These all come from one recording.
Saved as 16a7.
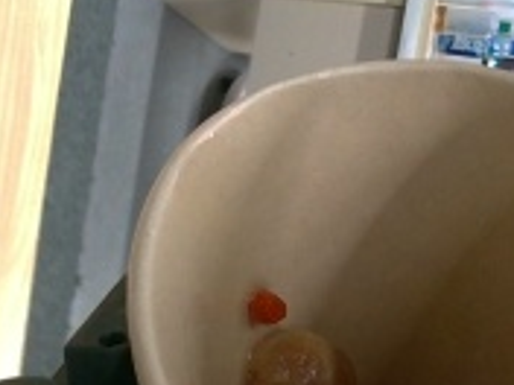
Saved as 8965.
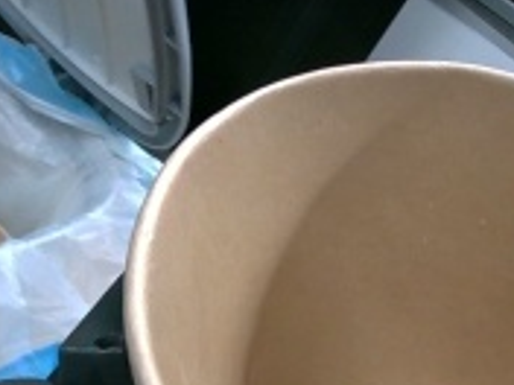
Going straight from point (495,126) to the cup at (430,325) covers 0.2 feet.
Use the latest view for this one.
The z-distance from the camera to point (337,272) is 0.4 feet.
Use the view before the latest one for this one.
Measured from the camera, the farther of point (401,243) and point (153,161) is point (153,161).
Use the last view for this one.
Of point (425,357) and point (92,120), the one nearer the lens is point (425,357).
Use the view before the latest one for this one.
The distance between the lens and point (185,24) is 6.2 feet.
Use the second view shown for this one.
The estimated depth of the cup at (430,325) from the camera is 0.4 feet.
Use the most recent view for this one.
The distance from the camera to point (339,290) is 0.4 feet.
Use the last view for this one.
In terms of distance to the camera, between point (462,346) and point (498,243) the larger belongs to point (462,346).
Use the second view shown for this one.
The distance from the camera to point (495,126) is 0.3 feet.
